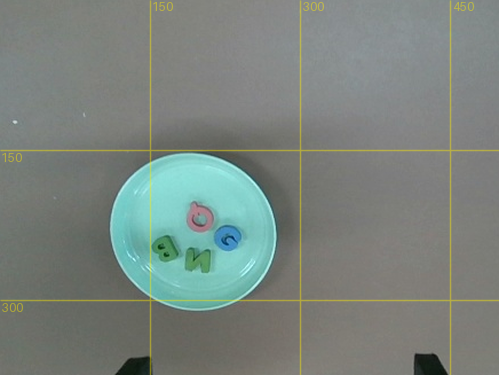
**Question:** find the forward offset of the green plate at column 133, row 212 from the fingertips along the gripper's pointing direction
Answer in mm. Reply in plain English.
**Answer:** Looks like 377mm.

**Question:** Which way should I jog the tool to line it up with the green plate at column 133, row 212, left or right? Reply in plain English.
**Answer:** Should be left.

